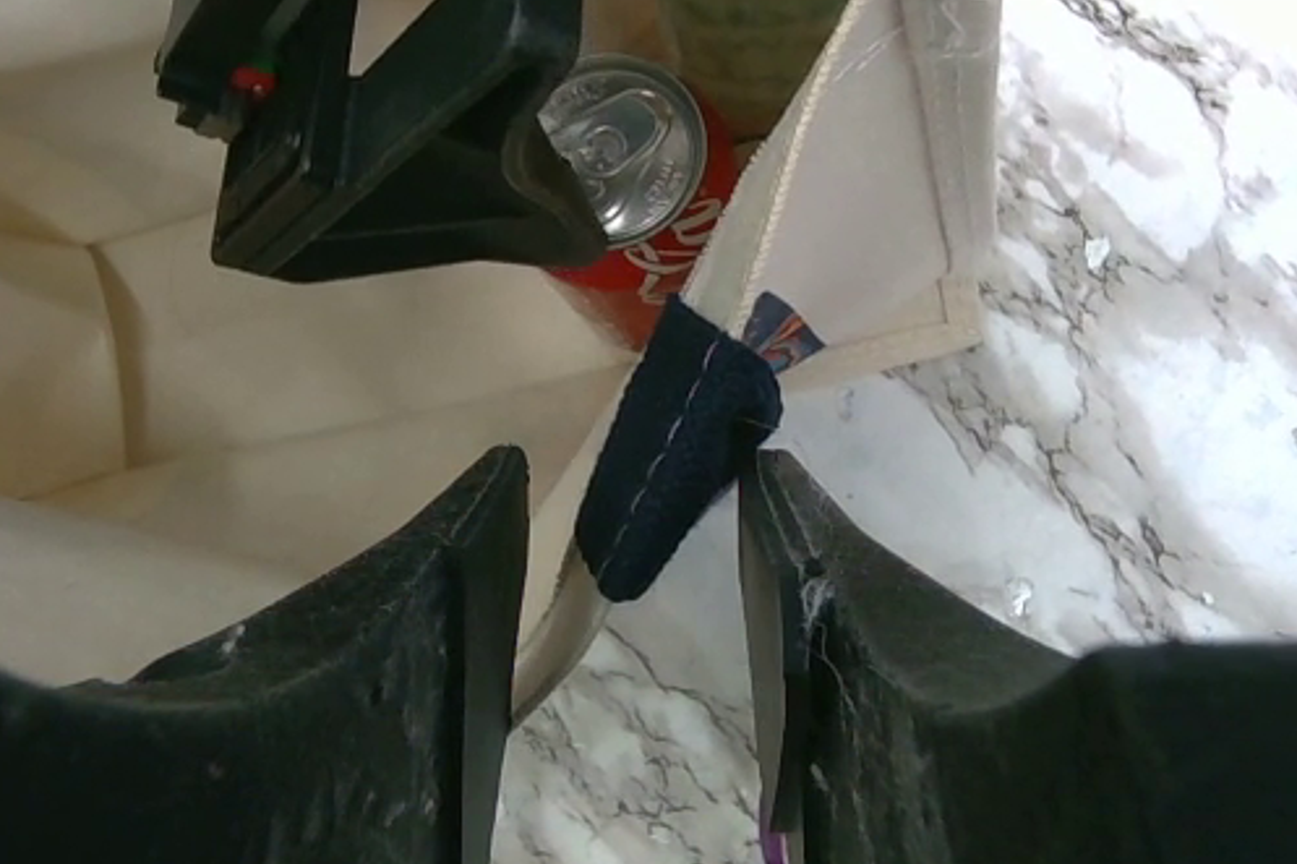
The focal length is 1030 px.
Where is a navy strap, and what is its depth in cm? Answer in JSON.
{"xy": [703, 400], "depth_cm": 13.9}
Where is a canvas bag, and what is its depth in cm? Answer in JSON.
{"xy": [110, 439], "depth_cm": 36.1}
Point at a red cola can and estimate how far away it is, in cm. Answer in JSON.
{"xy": [651, 157], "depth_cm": 26.4}
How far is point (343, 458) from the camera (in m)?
0.371
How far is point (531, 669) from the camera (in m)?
0.154
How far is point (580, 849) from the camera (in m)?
0.340
